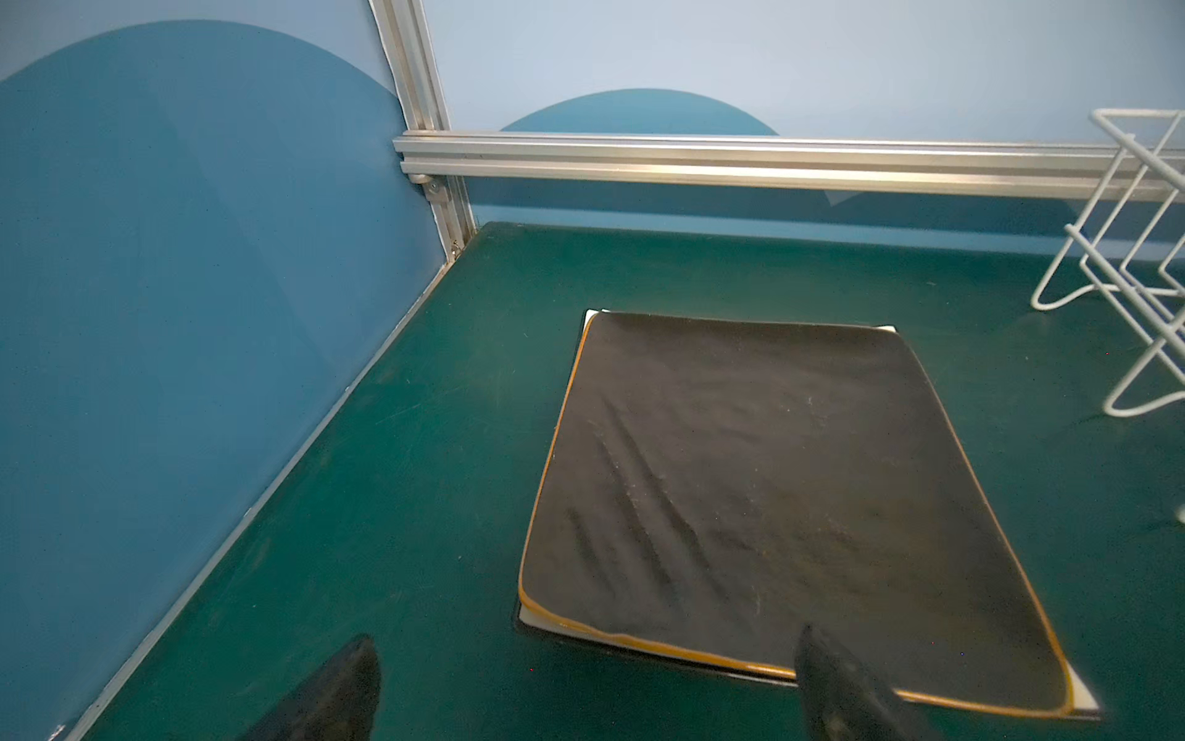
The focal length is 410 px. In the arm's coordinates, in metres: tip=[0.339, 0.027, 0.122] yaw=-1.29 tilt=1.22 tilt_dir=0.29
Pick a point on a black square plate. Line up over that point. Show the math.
Black square plate: at (756, 500)
Spot straight below the gripper: (591, 738)
Error right in the picture ≈ 0.083 m
Error up in the picture ≈ 0.080 m
Picture right, in the arm's axes = (cos(yaw), sin(yaw)) = (cos(-1.29), sin(-1.29)) = (0.277, -0.961)
Picture up, in the arm's axes = (-sin(yaw), cos(yaw)) = (0.961, 0.277)
Move = error right · picture right + error up · picture up = 0.083 · (0.277, -0.961) + 0.080 · (0.961, 0.277) = (0.100, -0.058) m
New position = tip + move = (0.339, 0.027) + (0.100, -0.058) = (0.439, -0.031) m
Distance to move = √(0.100² + (-0.058)²) = 0.116 m
Lined up before the move (within 0.02 m)? 0.116 ≥ 0.02, so no
